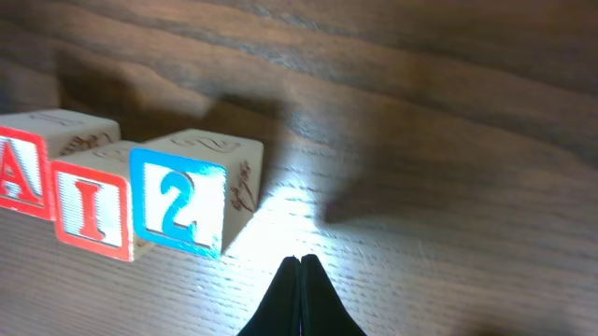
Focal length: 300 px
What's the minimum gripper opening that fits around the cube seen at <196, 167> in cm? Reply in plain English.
The cube seen at <196, 167> is roughly 4.0 cm across.
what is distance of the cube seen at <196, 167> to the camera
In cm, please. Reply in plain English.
The cube seen at <196, 167> sits 8.1 cm from the camera.
